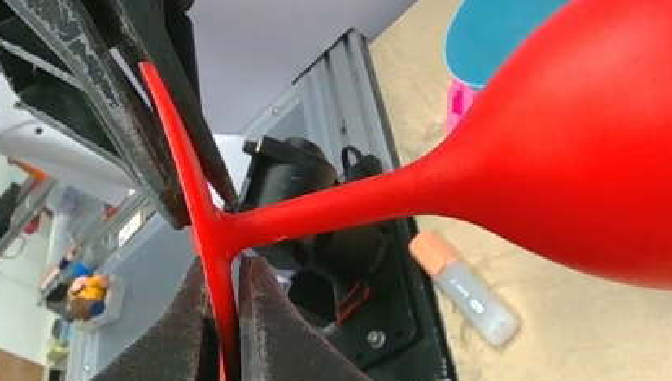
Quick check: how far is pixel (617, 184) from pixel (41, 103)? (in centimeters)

14.3 centimeters

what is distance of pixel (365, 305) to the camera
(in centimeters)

It's about 58.7 centimeters away.

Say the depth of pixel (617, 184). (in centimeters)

Pixel (617, 184) sits about 13.6 centimeters away.

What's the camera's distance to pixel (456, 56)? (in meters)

It's roughly 0.394 meters from the lens.

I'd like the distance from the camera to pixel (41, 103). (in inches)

Depth: 7.4 inches.

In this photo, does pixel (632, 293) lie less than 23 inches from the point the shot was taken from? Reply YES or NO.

YES

